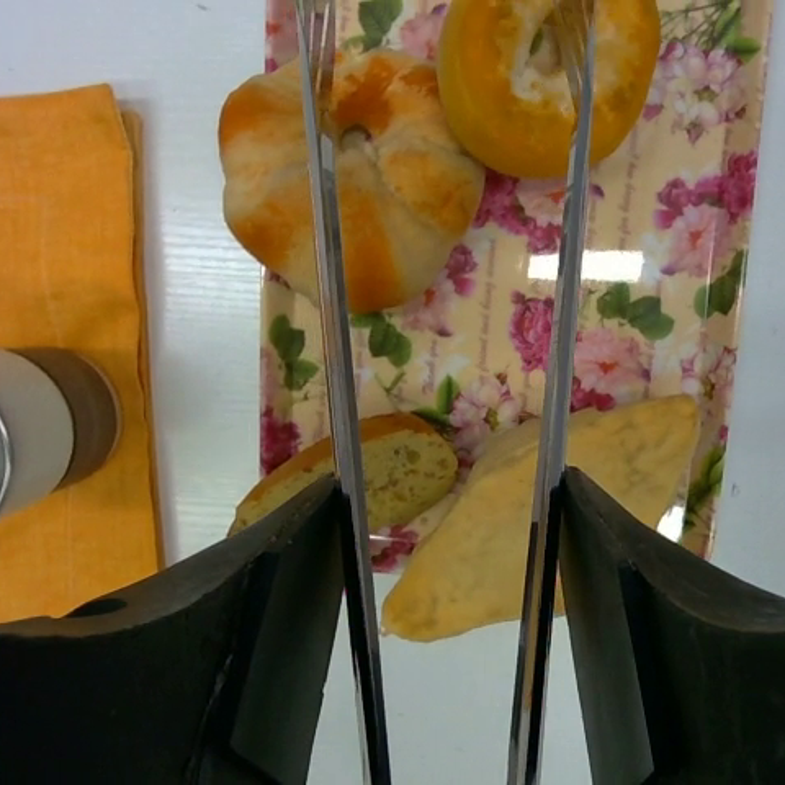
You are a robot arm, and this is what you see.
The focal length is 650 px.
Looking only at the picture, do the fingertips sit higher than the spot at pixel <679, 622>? yep
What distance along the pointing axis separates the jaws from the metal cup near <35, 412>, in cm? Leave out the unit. 7.5
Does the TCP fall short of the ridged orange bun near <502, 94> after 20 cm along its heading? nope
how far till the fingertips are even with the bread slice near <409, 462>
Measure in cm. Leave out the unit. 7.4
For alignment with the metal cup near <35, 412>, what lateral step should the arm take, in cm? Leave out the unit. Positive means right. -16.6
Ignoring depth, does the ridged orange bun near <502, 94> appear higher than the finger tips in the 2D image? yep
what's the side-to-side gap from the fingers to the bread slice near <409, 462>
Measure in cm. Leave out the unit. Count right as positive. -2.2
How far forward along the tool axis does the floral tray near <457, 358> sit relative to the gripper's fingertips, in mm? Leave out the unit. 125
